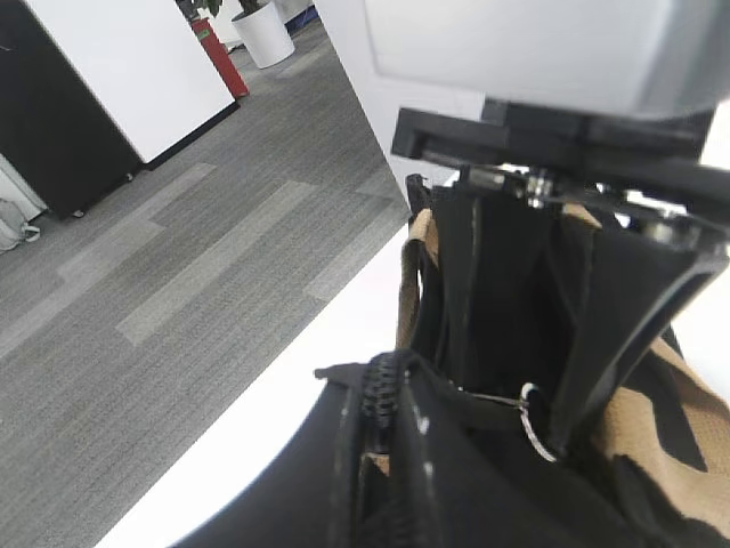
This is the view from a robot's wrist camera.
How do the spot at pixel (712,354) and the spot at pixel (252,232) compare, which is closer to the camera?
The spot at pixel (712,354).
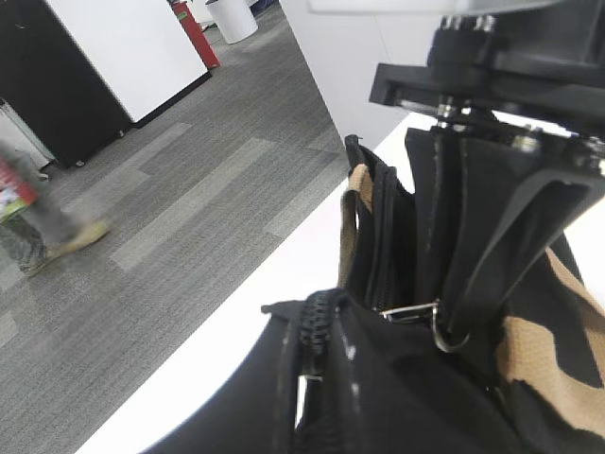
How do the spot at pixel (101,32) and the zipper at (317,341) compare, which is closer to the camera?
The zipper at (317,341).
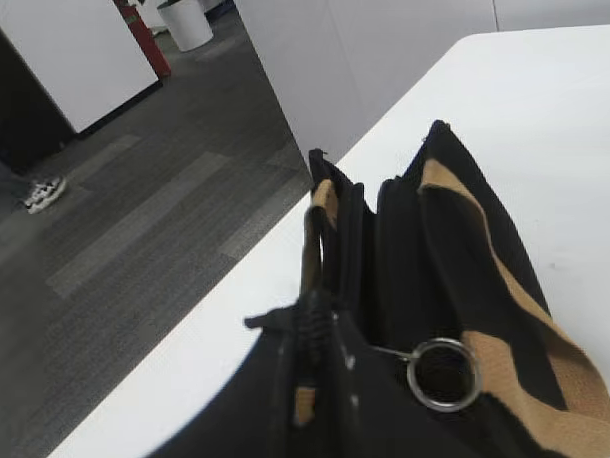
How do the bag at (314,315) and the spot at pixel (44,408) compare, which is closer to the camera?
The bag at (314,315).
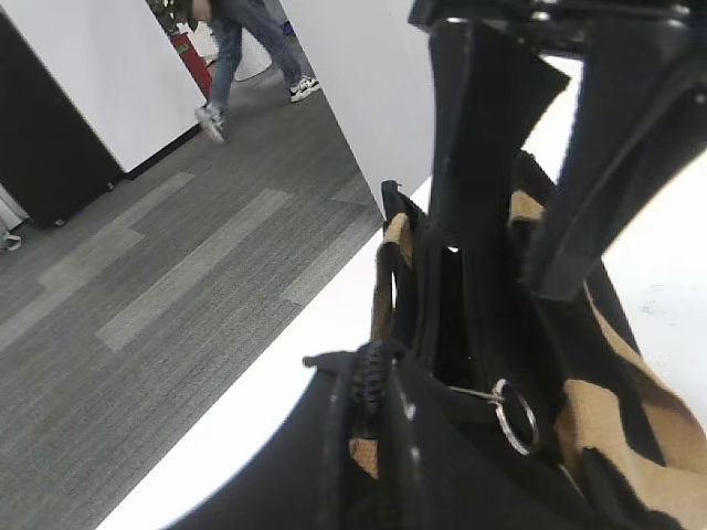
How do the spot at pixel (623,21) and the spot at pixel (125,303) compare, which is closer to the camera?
The spot at pixel (623,21).
